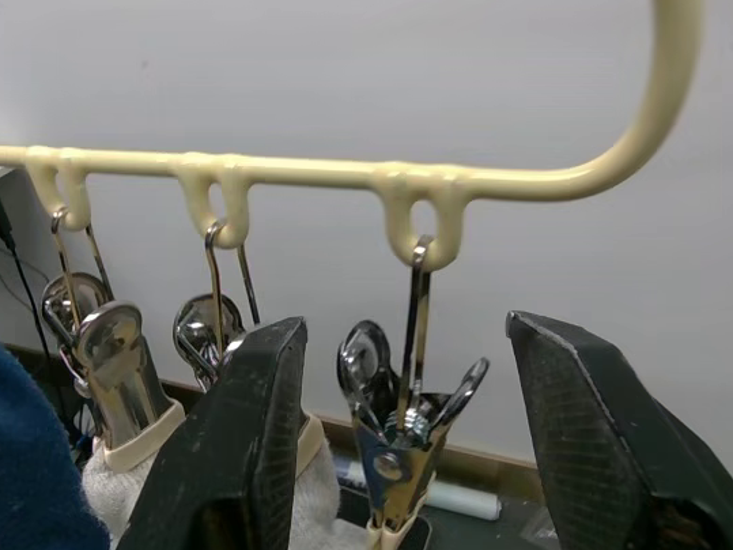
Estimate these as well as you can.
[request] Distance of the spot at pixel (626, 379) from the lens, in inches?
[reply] 2.9 in from the camera.
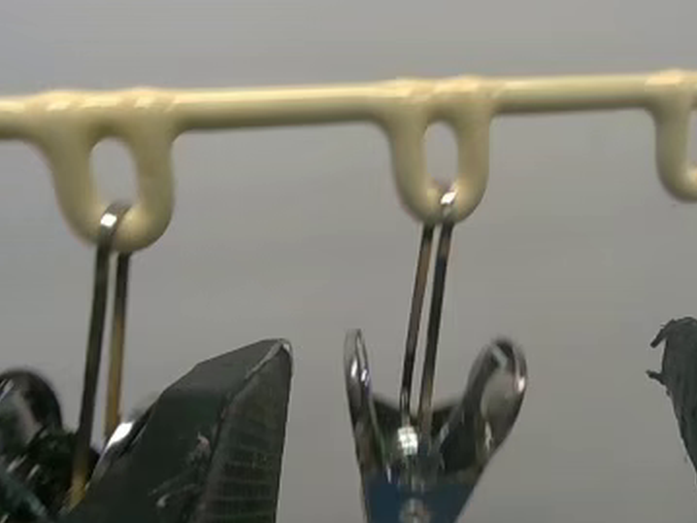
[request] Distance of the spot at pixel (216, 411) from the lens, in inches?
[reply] 3.1 in from the camera.
